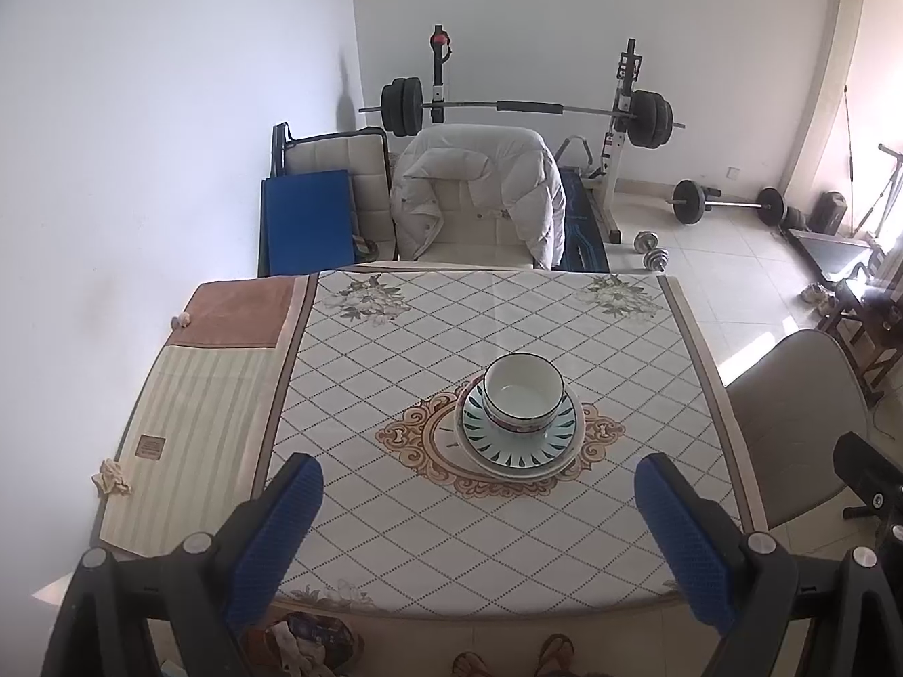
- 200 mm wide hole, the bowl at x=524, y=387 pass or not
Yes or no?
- Yes.
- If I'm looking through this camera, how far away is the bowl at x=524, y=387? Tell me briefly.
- About 555 mm.
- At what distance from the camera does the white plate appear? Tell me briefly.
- Close to 580 mm.
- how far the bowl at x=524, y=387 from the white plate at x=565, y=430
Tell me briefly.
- Best guess: 96 mm.
